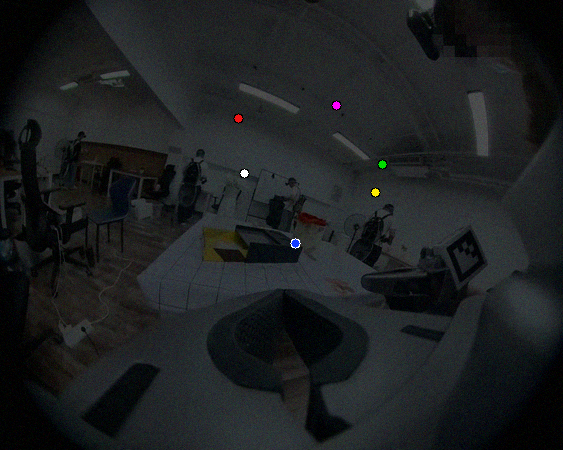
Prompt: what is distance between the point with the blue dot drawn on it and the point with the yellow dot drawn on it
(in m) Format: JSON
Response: {"result_m": 4.64}

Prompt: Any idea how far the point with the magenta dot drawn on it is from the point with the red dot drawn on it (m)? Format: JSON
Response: {"result_m": 2.59}

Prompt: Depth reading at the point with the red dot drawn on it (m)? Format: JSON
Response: {"result_m": 3.06}

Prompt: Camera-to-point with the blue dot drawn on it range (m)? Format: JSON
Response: {"result_m": 0.62}

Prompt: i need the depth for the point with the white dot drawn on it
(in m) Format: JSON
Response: {"result_m": 3.51}

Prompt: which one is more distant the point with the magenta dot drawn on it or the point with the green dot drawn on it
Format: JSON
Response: {"result": "point with the green dot drawn on it"}

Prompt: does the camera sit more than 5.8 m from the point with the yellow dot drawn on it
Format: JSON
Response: {"result": false}

